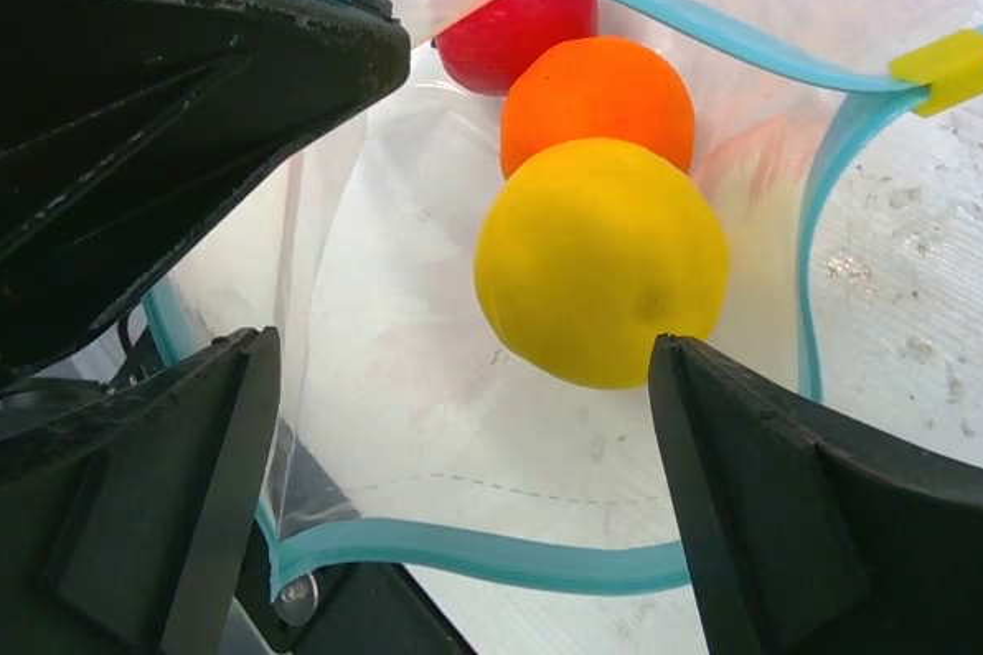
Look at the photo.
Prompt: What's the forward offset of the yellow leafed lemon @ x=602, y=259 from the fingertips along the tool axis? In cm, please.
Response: It's 4.4 centimeters.

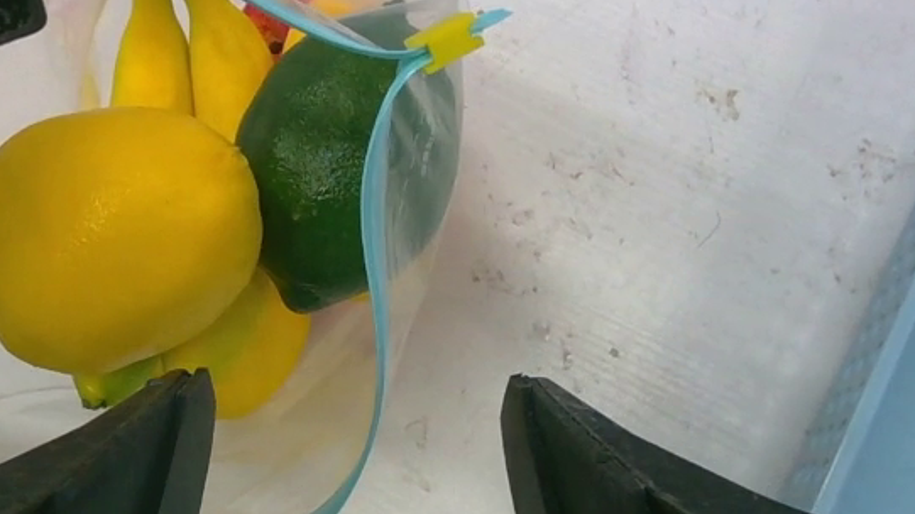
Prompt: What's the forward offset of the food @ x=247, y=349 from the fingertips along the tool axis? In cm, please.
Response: It's 5.4 centimeters.

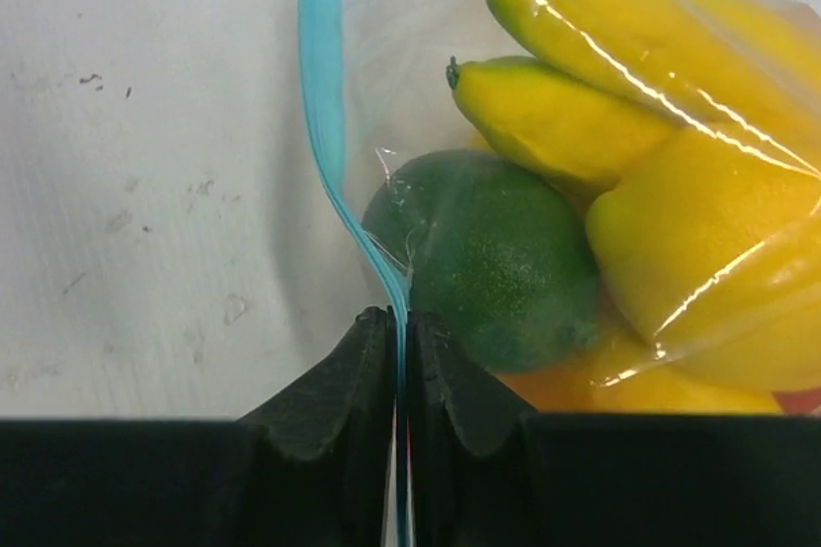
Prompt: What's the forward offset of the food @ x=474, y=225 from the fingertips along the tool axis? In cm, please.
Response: It's 2.1 centimeters.

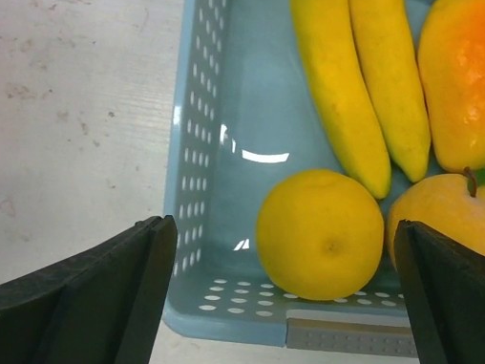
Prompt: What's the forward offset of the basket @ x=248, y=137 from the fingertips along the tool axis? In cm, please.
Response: It's 12.1 centimeters.

